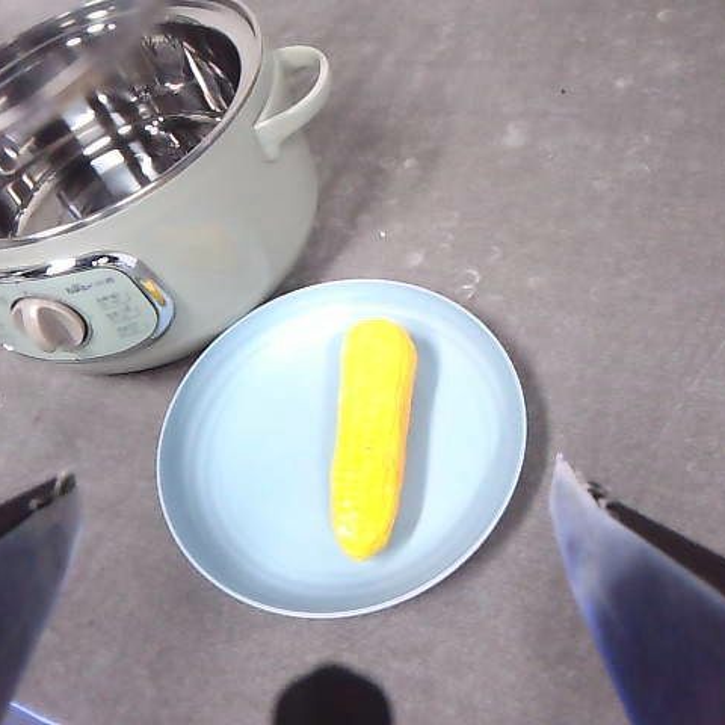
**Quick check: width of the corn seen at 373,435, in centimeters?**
around 3.7 cm

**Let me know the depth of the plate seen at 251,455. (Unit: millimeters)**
around 388 mm

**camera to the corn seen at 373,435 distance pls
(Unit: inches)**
around 13.3 in

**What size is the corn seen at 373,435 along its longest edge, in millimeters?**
around 129 mm

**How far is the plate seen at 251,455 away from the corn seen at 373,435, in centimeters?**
around 8.5 cm

